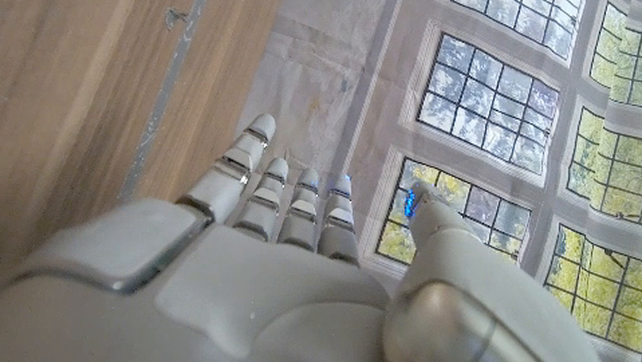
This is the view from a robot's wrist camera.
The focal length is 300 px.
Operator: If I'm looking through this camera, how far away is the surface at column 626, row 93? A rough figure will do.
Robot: About 25 in from the camera.
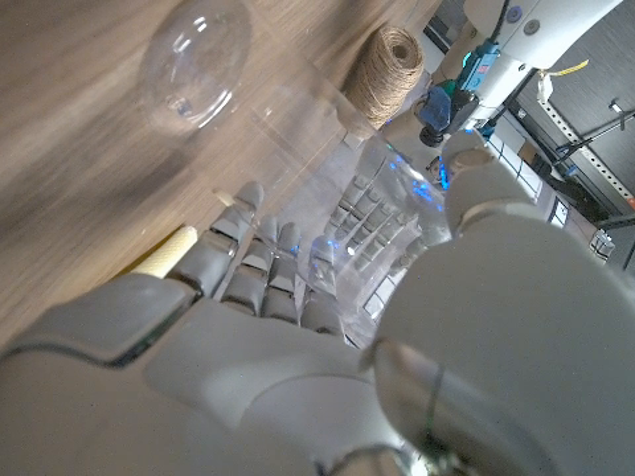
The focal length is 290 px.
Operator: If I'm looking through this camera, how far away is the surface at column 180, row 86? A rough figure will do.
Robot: About 5 in from the camera.
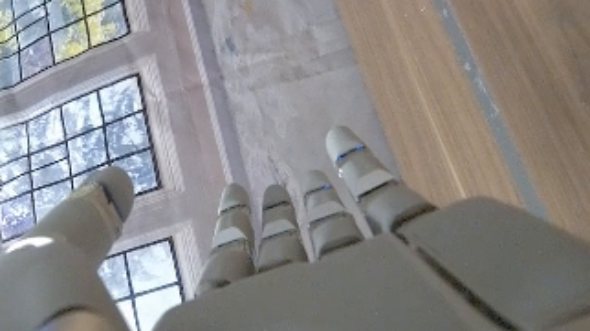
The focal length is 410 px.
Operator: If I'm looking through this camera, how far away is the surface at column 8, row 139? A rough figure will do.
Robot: About 22 in from the camera.
